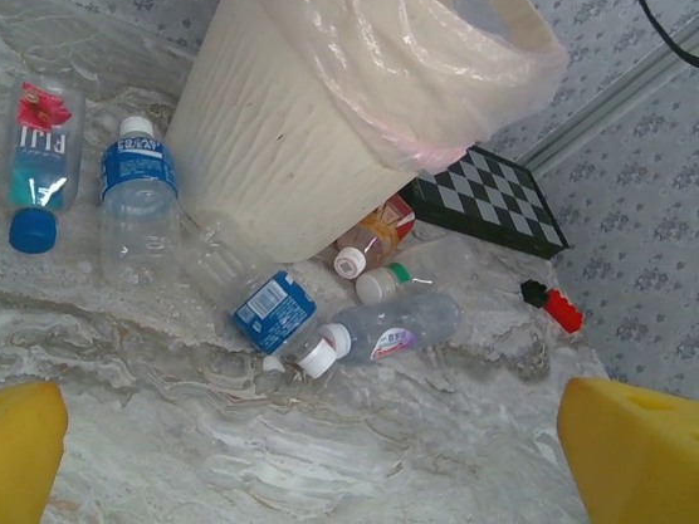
Nudge the blue-white cap located at column 33, row 231 a little rightward in the picture: are the orange-red bottle located at column 370, row 241 and the blue-white cap located at column 33, row 231 then further apart or closer together? Answer: Closer together
Suppose the image is cut in two down the middle and only the right piece is saved. Is the blue-labelled bottle located at column 43, row 140 in the saved piece? Answer: No
Reading the objects left to right like words in a sentence, does the blue-white cap located at column 33, row 231 come before or after the orange-red bottle located at column 370, row 241? Answer: Before
If an object sitting exactly at the photo's centre swapped places with the blue-labelled bottle located at column 43, row 140, which way would the blue-labelled bottle located at column 43, row 140 move, left or right? Answer: Right
Which would a tape measure from the camera show a smaller reading for, the orange-red bottle located at column 370, row 241 or the blue-white cap located at column 33, row 231? Answer: The blue-white cap
